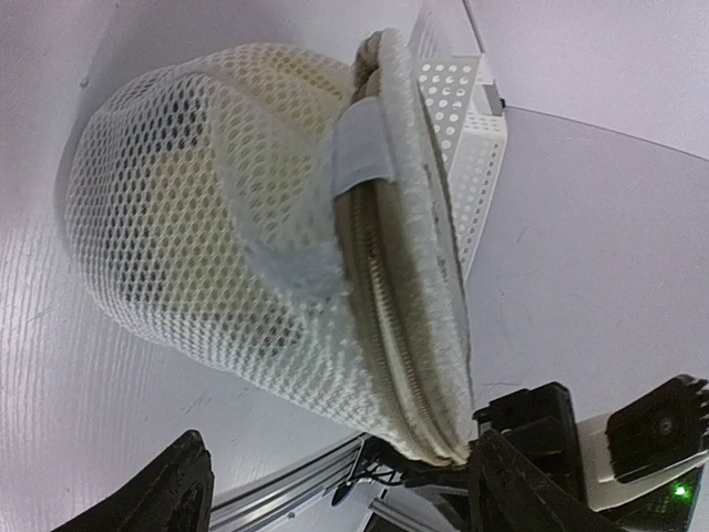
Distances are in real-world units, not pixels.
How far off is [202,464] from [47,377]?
0.473 feet

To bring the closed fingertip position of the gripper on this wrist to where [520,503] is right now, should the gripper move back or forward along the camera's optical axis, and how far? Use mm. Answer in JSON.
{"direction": "back", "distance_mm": 29}

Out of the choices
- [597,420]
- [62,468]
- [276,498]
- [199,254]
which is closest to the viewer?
[199,254]

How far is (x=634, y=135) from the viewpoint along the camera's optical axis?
66.0 cm

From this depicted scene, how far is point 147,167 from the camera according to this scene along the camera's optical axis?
115 millimetres

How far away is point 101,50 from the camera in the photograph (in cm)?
13.7

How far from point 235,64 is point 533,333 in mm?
796

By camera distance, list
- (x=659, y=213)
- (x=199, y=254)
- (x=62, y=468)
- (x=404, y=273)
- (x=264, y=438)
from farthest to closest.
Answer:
1. (x=659, y=213)
2. (x=264, y=438)
3. (x=62, y=468)
4. (x=199, y=254)
5. (x=404, y=273)

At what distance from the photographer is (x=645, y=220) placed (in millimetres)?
638

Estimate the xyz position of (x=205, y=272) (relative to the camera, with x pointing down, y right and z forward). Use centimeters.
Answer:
(0.4, -4.2, 10.8)

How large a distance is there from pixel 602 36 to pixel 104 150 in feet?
2.23

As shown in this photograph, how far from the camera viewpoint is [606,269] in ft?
2.21

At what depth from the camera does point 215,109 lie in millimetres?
102

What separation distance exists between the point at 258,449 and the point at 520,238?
67.5 cm

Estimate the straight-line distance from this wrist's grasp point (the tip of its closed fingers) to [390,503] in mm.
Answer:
904

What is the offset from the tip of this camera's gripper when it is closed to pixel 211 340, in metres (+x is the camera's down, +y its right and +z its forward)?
(-0.027, -0.042, 0.022)

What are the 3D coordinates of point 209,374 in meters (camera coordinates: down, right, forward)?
(0.088, -0.105, 0.271)

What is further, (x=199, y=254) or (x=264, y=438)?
(x=264, y=438)

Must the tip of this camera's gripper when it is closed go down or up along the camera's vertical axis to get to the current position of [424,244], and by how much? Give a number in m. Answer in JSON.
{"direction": "up", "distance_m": 0.056}

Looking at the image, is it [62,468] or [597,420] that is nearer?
[597,420]

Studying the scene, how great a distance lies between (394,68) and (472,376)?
31.63 inches

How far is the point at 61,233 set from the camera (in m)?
0.15

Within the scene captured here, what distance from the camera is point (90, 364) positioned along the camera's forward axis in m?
0.18

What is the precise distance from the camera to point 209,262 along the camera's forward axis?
108 millimetres

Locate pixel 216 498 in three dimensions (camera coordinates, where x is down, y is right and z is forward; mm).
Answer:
(241, -131, 316)

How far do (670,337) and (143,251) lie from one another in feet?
2.95
